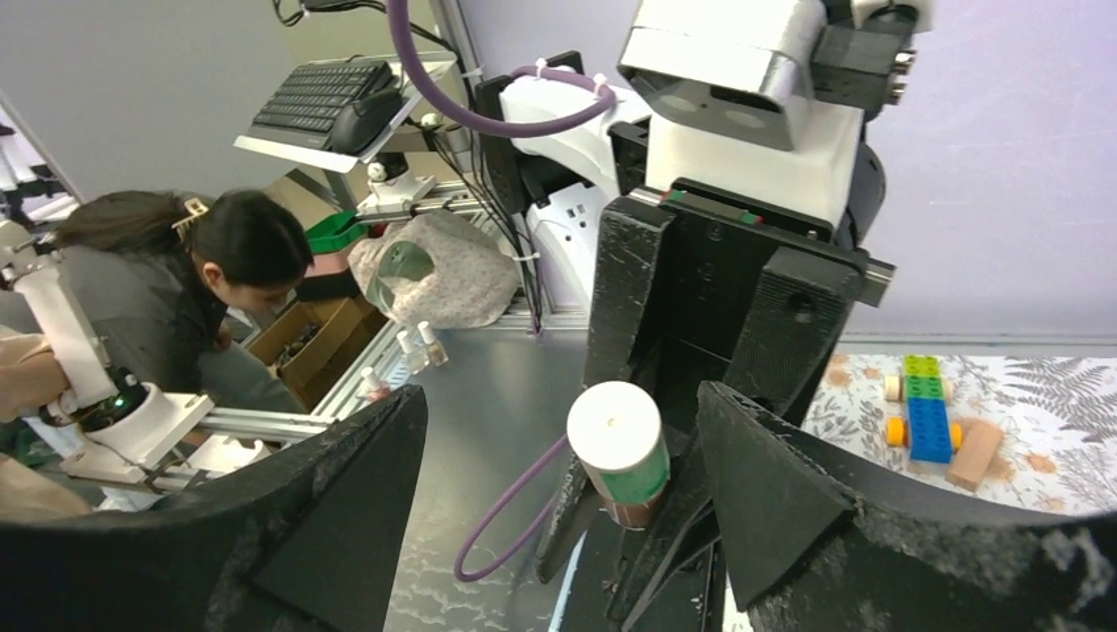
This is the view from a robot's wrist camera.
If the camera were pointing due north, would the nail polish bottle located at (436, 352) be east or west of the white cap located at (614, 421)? west
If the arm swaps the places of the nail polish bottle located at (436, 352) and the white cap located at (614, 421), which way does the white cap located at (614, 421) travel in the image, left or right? left
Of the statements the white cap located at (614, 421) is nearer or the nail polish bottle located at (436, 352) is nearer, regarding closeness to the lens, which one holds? the white cap is nearer
